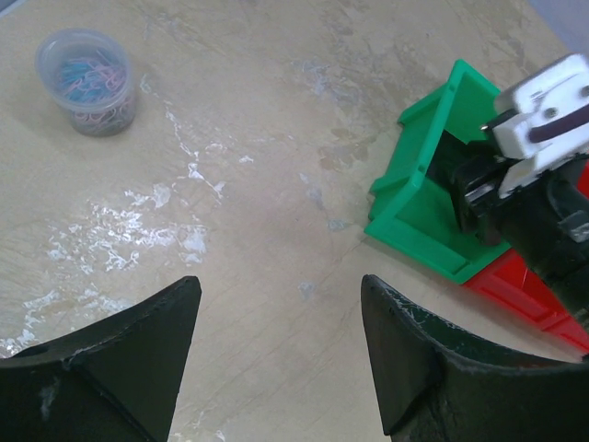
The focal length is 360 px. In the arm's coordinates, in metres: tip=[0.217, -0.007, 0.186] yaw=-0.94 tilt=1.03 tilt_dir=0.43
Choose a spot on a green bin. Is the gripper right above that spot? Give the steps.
Green bin: pixel (411, 214)
Where the gripper would land: (223, 285)
Offset right in the image ≈ 0.196 m
Offset up in the image ≈ 0.075 m
Image right, in the arm's axes = (cos(yaw), sin(yaw)) = (cos(-0.94), sin(-0.94)) = (0.590, -0.808)
Image up, in the arm's axes = (-sin(yaw), cos(yaw)) = (0.808, 0.590)
Move = offset right × image right + offset up × image up = 0.196 × (0.590, -0.808) + 0.075 × (0.808, 0.590) = (0.176, -0.114) m
Goal = tip + move = (0.217, -0.007) + (0.176, -0.114) = (0.393, -0.121) m
Length of the move = √(0.176² + (-0.114)²) = 0.210 m
Lined up (within 0.02 m)? 0.210 ≥ 0.02, so no
